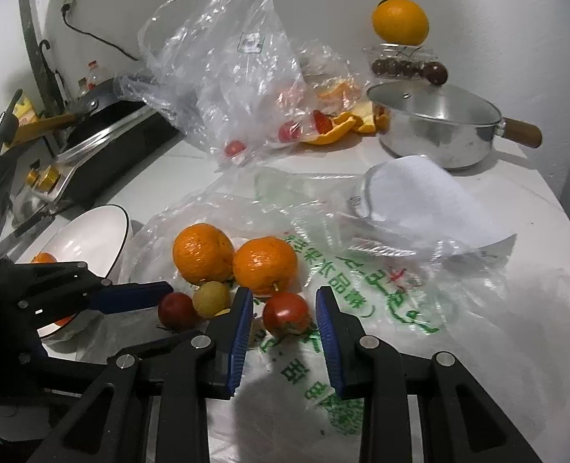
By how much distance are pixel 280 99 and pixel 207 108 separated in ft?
0.314

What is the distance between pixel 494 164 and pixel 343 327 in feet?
0.969

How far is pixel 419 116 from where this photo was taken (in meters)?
0.204

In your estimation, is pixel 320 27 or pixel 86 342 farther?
pixel 320 27

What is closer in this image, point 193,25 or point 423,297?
point 423,297

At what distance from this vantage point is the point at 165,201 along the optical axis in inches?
11.15

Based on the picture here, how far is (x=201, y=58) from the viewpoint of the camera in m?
0.252

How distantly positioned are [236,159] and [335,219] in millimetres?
203

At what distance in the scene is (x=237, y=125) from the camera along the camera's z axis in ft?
0.928

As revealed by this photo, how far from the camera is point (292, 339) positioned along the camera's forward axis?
14.1 cm

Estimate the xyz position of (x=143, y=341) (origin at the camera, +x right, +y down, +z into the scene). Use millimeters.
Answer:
(-97, 76, 146)

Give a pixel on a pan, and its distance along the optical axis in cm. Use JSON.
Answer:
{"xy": [101, 120], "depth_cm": 36.1}

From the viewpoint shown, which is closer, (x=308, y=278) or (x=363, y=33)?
(x=308, y=278)

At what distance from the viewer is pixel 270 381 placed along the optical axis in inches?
4.90

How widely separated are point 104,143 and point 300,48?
32.1cm

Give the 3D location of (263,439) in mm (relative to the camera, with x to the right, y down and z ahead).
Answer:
(-11, 106, 98)

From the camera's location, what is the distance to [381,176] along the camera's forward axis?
0.116 meters

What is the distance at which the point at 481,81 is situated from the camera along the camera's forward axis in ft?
1.139
